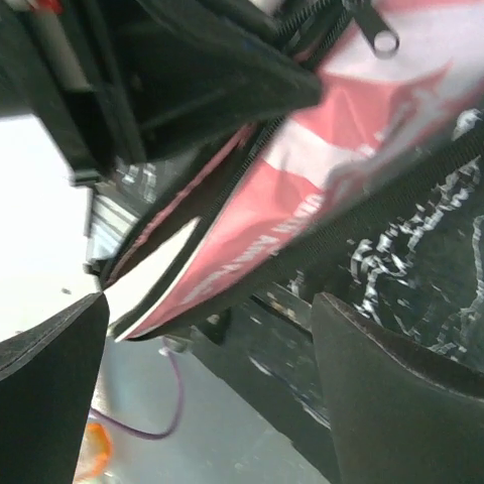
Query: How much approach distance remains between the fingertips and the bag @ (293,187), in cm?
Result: 8.0 cm.
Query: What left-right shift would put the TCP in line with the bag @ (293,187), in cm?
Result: Right by 4.1 cm.
